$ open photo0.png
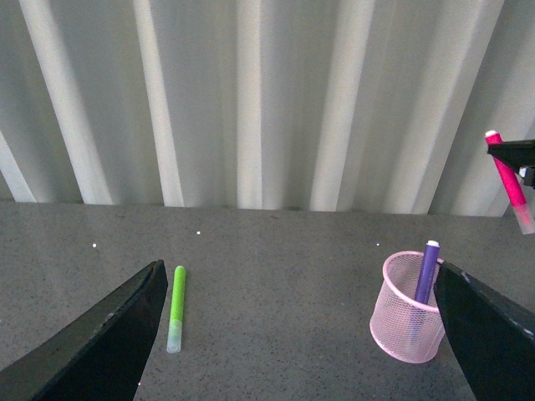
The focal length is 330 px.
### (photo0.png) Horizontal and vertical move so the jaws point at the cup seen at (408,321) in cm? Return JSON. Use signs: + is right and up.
{"right_cm": 14.1, "up_cm": -21.4}

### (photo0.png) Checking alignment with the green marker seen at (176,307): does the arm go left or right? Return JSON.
{"result": "left"}

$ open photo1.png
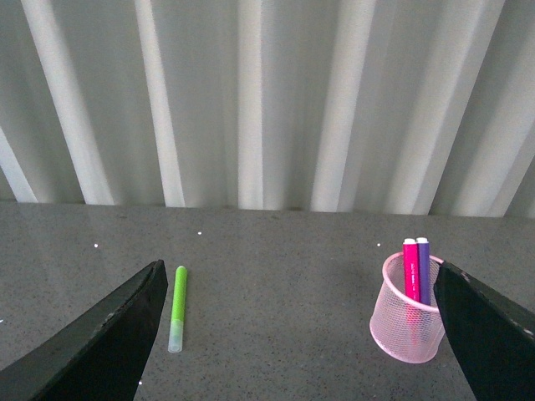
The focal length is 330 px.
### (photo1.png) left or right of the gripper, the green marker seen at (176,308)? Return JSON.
{"result": "left"}

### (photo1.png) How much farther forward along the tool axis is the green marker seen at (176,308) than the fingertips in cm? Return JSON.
{"result_cm": 22.5}

